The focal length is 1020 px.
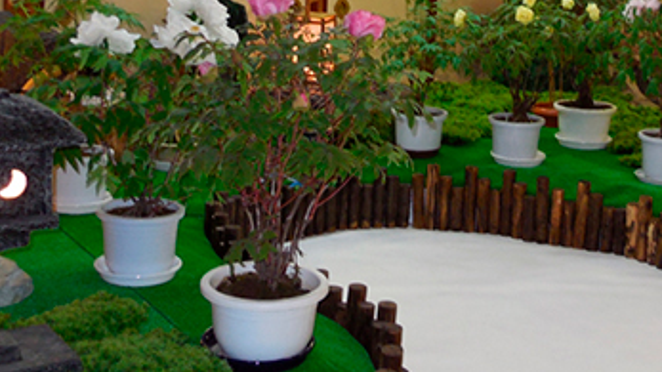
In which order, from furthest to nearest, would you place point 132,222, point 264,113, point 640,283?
point 640,283
point 132,222
point 264,113

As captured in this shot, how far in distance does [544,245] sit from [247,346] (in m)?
2.73

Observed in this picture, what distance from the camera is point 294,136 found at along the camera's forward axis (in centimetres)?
277

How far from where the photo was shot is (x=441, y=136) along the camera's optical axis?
5.86 meters

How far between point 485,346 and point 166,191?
1405 mm

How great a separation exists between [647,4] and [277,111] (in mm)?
3010

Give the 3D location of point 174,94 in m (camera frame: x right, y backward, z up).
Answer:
(-0.43, -2.87, 0.26)

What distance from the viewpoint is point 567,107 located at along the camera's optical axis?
5.96 meters

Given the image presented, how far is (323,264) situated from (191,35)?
2.16 metres

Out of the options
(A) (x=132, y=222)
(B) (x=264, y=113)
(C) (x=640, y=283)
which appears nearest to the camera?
(B) (x=264, y=113)

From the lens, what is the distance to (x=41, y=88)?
345 cm

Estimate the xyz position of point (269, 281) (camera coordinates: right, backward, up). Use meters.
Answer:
(-0.17, -2.96, -0.27)

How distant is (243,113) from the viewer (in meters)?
2.69

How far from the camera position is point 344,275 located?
4.73 m

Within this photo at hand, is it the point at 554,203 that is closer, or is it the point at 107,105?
the point at 107,105

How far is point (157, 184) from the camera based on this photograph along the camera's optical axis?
346cm

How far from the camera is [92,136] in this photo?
3470 millimetres

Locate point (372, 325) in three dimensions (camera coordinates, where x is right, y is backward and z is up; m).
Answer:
(0.13, -3.22, -0.43)

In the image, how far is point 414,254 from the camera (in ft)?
16.6

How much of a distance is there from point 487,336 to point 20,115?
2.29m

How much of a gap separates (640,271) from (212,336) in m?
2.58

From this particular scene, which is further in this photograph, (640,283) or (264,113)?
(640,283)

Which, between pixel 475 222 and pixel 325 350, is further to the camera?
pixel 475 222
